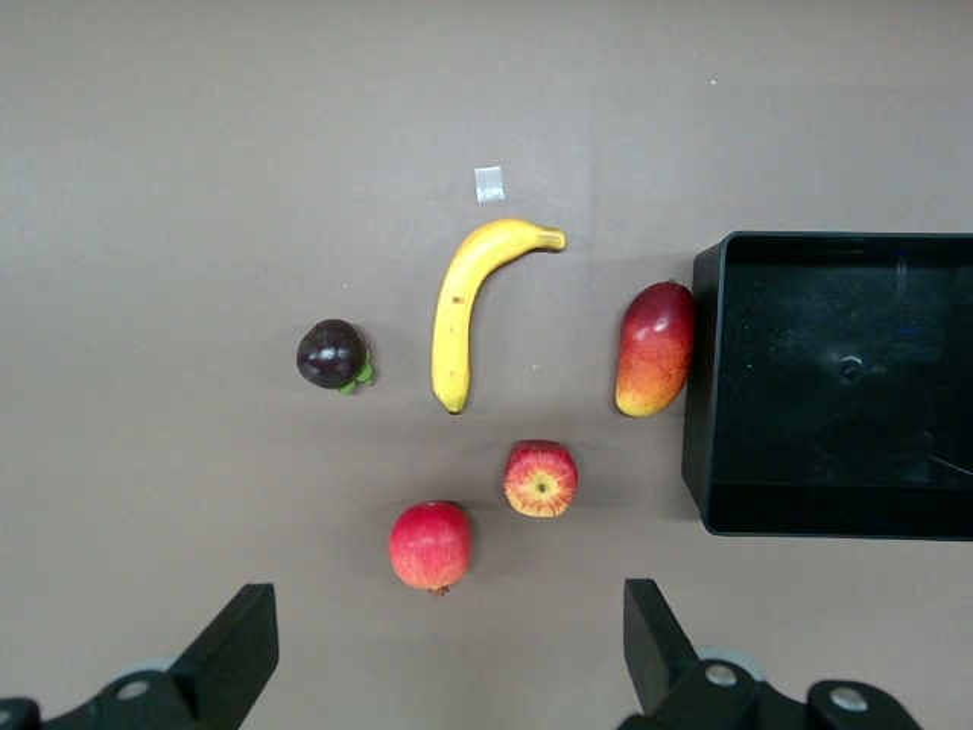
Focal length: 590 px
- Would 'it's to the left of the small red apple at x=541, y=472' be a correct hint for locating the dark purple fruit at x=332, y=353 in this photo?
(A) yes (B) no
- (A) yes
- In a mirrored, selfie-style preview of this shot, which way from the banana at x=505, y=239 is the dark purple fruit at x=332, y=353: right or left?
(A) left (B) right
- (B) right
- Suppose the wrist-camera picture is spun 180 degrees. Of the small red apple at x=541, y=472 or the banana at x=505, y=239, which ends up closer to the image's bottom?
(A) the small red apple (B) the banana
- (B) the banana
